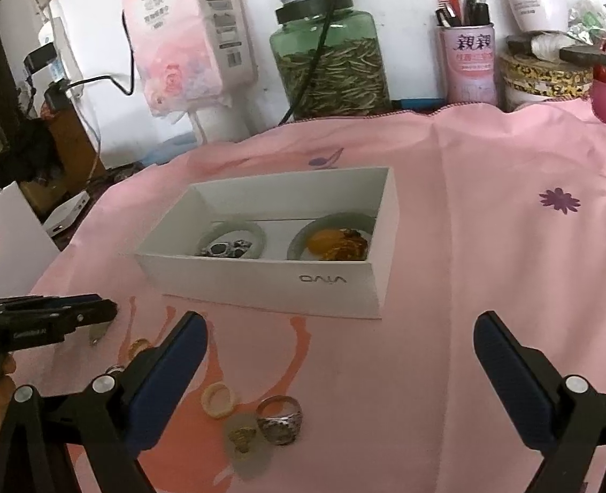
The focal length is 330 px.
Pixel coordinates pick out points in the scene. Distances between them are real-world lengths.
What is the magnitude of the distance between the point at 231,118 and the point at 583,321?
1.381 feet

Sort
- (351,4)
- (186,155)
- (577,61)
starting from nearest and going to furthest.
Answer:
(577,61), (351,4), (186,155)

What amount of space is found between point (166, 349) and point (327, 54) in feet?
0.985

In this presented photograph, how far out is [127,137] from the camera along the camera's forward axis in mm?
583

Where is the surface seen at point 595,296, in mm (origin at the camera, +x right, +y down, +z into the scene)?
(167, 33, 133)

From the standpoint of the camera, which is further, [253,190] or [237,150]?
[237,150]

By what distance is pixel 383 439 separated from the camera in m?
0.132

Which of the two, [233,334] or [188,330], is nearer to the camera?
[188,330]

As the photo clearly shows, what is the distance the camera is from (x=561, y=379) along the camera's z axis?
6.0cm

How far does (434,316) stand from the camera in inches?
6.74

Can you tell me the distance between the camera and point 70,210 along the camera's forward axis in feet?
1.634

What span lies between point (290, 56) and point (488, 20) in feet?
0.699

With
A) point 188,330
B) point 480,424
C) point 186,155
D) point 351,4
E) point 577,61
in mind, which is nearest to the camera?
point 188,330

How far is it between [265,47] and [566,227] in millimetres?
405

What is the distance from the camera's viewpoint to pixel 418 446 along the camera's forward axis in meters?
0.123

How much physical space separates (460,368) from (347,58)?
0.940ft

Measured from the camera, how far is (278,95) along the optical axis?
1.405ft

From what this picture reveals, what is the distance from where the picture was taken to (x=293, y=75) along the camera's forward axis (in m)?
0.319

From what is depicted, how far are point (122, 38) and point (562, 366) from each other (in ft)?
2.234

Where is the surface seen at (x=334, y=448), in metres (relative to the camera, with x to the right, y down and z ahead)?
(0.012, 0.097, 0.136)

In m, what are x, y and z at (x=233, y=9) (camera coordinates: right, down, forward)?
(-0.095, -0.287, 0.322)

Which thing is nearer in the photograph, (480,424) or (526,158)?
(480,424)

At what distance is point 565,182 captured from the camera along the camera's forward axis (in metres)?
0.204
